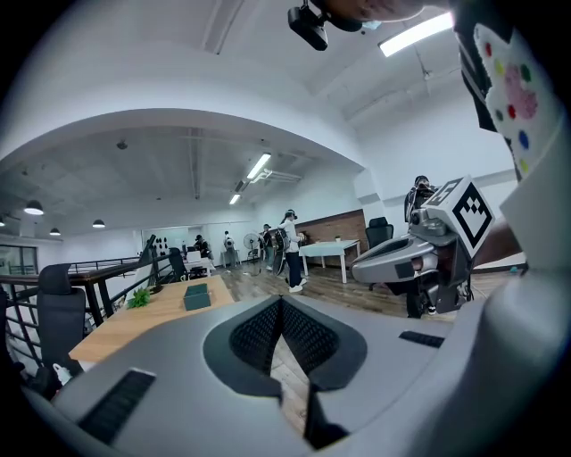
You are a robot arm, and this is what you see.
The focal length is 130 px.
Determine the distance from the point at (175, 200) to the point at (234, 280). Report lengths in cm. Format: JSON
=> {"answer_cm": 466}
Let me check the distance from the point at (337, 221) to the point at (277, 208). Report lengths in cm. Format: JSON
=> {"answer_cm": 277}
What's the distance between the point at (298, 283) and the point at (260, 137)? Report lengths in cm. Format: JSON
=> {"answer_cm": 259}
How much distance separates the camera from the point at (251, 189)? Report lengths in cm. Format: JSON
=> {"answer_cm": 548}
